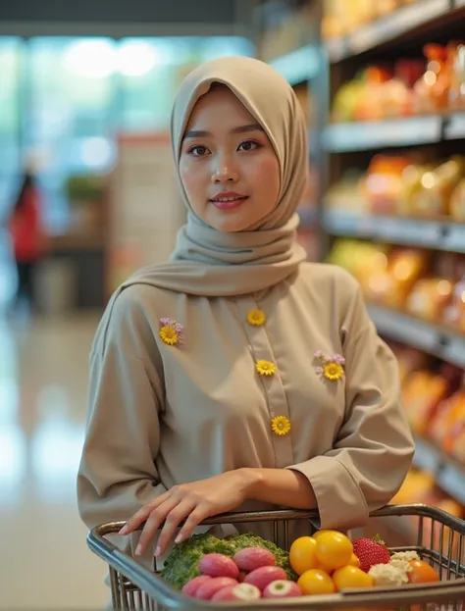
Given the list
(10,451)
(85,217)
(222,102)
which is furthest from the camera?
(85,217)

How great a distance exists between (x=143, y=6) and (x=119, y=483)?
1164 centimetres

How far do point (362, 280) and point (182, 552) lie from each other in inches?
124

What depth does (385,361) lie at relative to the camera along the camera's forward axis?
2.09 meters

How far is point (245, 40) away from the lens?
1327 cm

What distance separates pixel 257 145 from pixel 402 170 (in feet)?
8.47

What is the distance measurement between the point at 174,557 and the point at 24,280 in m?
11.1

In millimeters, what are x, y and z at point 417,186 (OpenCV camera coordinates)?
(721, -463, 3955)

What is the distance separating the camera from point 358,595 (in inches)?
53.3

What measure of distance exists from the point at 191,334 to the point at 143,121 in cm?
1197

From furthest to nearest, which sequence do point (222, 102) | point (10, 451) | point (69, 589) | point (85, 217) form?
point (85, 217), point (10, 451), point (69, 589), point (222, 102)

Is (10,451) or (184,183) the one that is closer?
(184,183)

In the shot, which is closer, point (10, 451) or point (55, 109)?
point (10, 451)

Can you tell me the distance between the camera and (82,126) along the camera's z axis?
13.4 meters

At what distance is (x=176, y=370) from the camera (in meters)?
1.90

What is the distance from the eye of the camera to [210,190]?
76.7 inches

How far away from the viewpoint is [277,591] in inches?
58.2

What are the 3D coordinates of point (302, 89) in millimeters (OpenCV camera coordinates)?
(448, -1377, 6469)

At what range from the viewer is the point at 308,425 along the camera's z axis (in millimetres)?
1947

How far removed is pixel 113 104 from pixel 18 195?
205 cm

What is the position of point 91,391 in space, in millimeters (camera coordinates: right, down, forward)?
(-270, 166, 1946)

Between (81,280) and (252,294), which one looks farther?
(81,280)

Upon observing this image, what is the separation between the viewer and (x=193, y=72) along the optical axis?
6.48 feet
